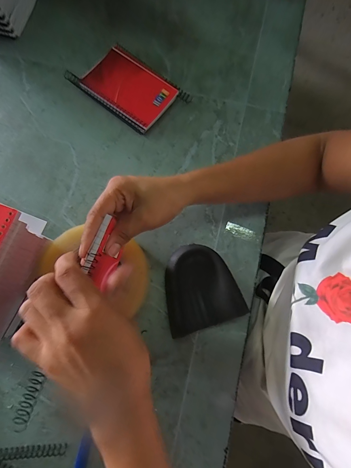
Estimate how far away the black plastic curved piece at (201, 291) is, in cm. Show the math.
Opposite edges: (183, 246), (211, 326)
Physical span ≈ 11.3 cm
Span in pixels = √((211 − 183)² + (326 − 246)²) = 85 px
Focal length ≈ 260 px
Depth = focal length × physical span ÷ span in pixels = 260 × 11.3 ÷ 85 = 34.6 cm
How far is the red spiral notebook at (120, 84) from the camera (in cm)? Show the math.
Opposite edges: (67, 70), (148, 130)
Physical span ≈ 15.4 cm
Span in pixels = √((148 − 67)² + (130 − 70)²) = 101 px
Depth = focal length × physical span ÷ span in pixels = 260 × 15.4 ÷ 101 = 39.6 cm
